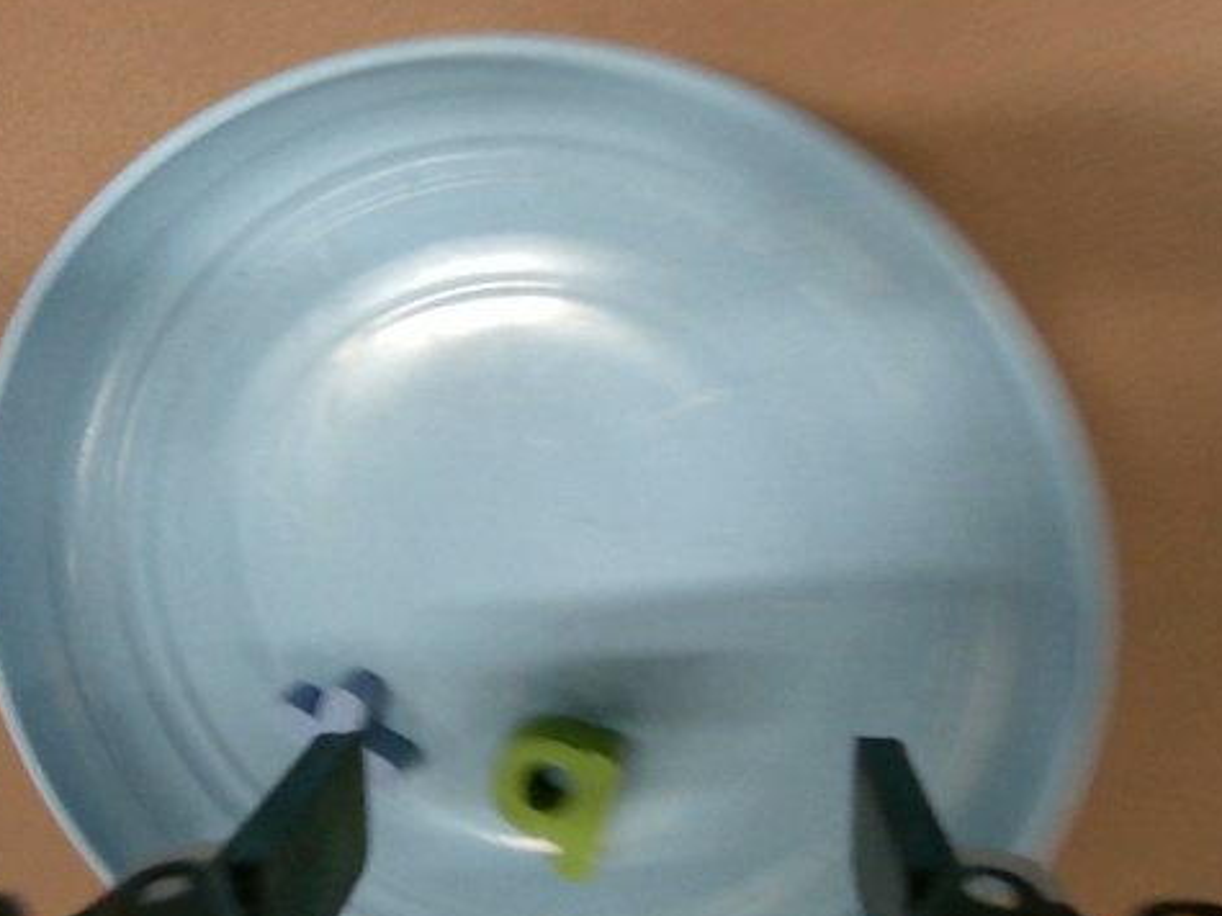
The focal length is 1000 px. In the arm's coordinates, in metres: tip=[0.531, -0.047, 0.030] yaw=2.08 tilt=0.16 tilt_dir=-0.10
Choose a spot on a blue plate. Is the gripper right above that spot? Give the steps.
Blue plate: at (526, 379)
Going straight down, the gripper lands at: (633, 706)
Gap right in the picture ~ -0.017 m
Gap up in the picture ~ 0.066 m
Picture right, in the arm's axes = (cos(yaw), sin(yaw)) = (cos(2.08), sin(2.08)) = (-0.487, 0.873)
Picture up, in the arm's axes = (-sin(yaw), cos(yaw)) = (-0.873, -0.487)
Move = gap right * picture right + gap up * picture up = -0.017 * (-0.487, 0.873) + 0.066 * (-0.873, -0.487) = (-0.049, -0.047) m
New position = tip + move = (0.531, -0.047) + (-0.049, -0.047) = (0.482, -0.094) m
Distance to move = sqrt((-0.049)**2 + (-0.047)**2) = 0.068 m
Lined up (within 0.02 m)? 0.068 >= 0.02, so no
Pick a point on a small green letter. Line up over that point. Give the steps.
Small green letter: at (562, 765)
Going straight down, the gripper lands at: (633, 706)
Gap right in the picture ~ -0.013 m
Gap up in the picture ~ -0.010 m
Picture right, in the arm's axes = (cos(yaw), sin(yaw)) = (cos(2.08), sin(2.08)) = (-0.487, 0.873)
Picture up, in the arm's axes = (-sin(yaw), cos(yaw)) = (-0.873, -0.487)
Move = gap right * picture right + gap up * picture up = -0.013 * (-0.487, 0.873) + (-0.010) * (-0.873, -0.487) = (0.015, -0.006) m
New position = tip + move = (0.531, -0.047) + (0.015, -0.006) = (0.546, -0.053) m
Distance to move = sqrt(0.015**2 + (-0.006)**2) = 0.016 m
Lined up before moving (within 0.02 m)? 0.016 < 0.02, so yes
